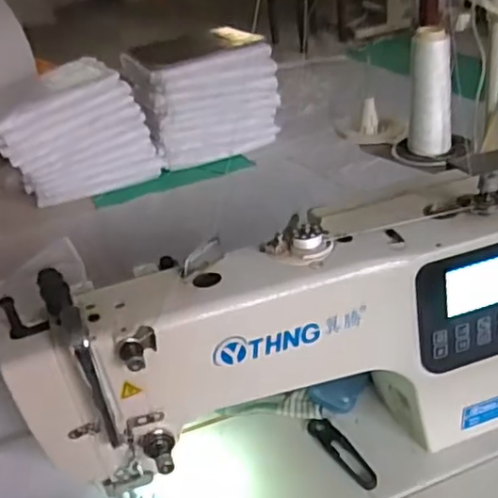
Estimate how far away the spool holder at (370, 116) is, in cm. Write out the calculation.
Endpoints: (372, 97), (368, 136)
True size ≈ 6.3 cm
Size in the image = √((372 - 368)² + (136 - 97)²) = 39 px
Focal length ≈ 650 px
Depth = focal length × true size / size in the image = 650 × 6.3 / 39 = 105.0 cm
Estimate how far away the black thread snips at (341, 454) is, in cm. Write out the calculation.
Endpoints: (312, 418), (375, 488)
True size ≈ 9.2 cm
Size in the image = √((375 - 312)² + (488 - 418)²) = 94 px
Depth = focal length × true size / size in the image = 650 × 9.2 / 94 = 63.6 cm
